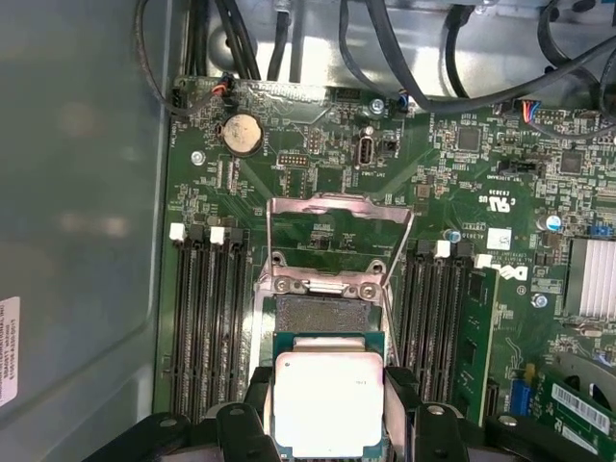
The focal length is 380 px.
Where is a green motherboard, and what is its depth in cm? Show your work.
Pixel: (497, 190)
Edges: (163, 249), (569, 255)
Apparent size = √((569 − 163)² + (255 − 249)²) = 406 px
Real size ≈ 22.7 cm
Distance = focal length × real size ÷ apparent size = 380 × 22.7 ÷ 406 = 21.2 cm
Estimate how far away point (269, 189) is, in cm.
21.0
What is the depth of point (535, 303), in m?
0.21
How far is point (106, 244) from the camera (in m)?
0.15
